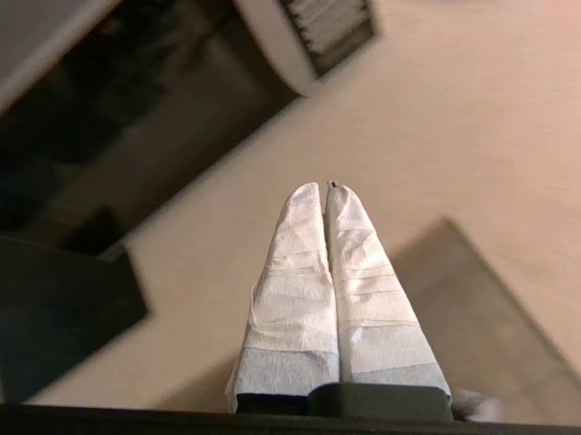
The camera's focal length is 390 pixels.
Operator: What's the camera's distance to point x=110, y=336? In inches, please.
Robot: 21.7
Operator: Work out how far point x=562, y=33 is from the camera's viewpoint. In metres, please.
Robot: 0.424
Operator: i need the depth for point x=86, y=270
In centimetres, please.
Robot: 59.0
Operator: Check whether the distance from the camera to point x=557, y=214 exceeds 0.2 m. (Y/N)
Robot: Y
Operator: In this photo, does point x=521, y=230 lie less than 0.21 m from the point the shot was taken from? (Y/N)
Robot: N
